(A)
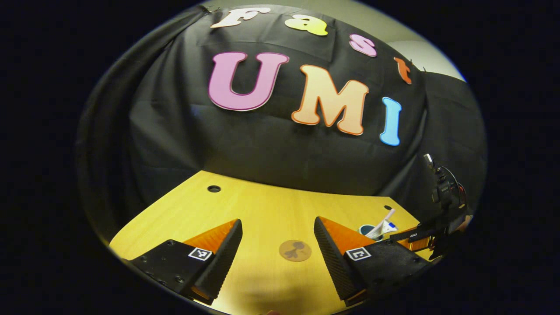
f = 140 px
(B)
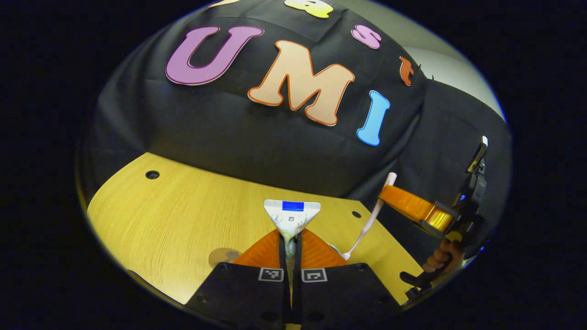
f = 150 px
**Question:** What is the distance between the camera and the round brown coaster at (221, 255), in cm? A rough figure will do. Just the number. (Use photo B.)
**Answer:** 22

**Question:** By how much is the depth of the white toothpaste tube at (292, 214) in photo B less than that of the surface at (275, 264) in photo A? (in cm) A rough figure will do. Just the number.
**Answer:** 10

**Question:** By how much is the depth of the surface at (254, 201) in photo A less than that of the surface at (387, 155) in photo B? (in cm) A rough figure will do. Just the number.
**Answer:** 14

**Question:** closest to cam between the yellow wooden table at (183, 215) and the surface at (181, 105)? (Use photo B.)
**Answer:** yellow wooden table at (183, 215)

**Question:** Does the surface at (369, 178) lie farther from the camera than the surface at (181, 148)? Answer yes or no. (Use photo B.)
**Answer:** Yes

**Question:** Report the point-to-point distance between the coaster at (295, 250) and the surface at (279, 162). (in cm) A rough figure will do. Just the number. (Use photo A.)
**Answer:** 39

